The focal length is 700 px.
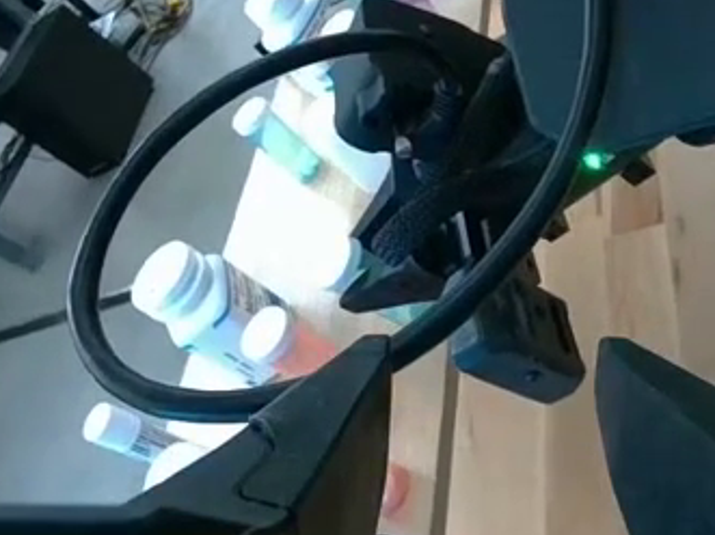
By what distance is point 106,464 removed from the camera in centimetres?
213.2

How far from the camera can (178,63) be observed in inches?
140.86

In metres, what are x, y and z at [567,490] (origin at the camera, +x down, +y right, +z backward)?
(0.134, 0.126, -0.411)

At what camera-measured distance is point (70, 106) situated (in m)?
3.119

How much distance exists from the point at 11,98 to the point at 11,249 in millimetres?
725

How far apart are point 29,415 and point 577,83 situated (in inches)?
107.89

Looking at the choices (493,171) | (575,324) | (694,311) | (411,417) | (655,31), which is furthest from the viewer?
(575,324)

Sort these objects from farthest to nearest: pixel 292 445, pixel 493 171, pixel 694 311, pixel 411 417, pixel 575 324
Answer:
1. pixel 575 324
2. pixel 694 311
3. pixel 411 417
4. pixel 493 171
5. pixel 292 445

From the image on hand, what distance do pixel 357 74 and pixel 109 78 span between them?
3.395m

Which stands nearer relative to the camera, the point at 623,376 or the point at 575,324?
the point at 623,376

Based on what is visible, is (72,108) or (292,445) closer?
(292,445)

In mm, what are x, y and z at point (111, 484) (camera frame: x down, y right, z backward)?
(609, -682, -2074)

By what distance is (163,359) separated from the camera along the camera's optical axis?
2256 mm

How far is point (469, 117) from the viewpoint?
0.223 meters

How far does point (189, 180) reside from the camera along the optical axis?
2842 mm

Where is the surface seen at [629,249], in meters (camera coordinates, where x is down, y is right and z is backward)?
(-0.013, 0.190, -0.468)

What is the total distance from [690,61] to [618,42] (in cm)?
1.7

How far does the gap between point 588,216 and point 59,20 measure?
10.532ft

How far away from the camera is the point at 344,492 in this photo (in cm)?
7.4

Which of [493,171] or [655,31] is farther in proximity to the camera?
[493,171]

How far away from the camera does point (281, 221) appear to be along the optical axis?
1.561 feet

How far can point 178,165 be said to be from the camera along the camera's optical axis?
9.736 feet

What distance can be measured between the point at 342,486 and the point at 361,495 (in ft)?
0.036
